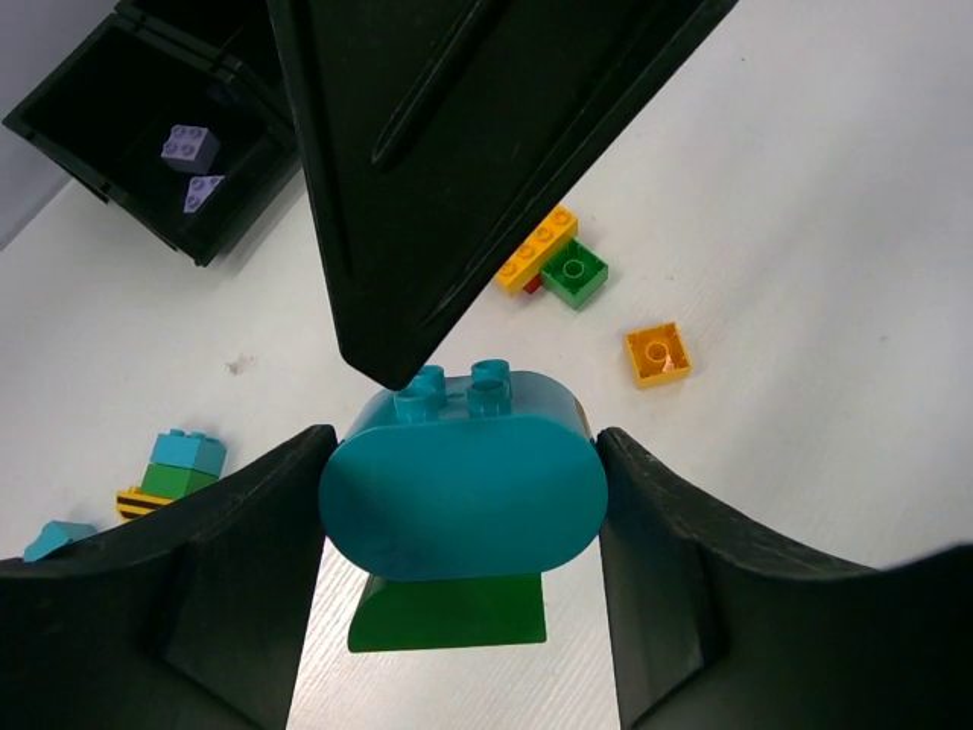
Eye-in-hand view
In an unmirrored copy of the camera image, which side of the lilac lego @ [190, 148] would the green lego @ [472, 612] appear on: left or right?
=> right
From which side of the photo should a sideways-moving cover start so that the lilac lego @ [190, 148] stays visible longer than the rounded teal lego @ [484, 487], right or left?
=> right
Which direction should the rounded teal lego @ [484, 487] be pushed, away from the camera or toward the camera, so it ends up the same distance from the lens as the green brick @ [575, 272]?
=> away from the camera
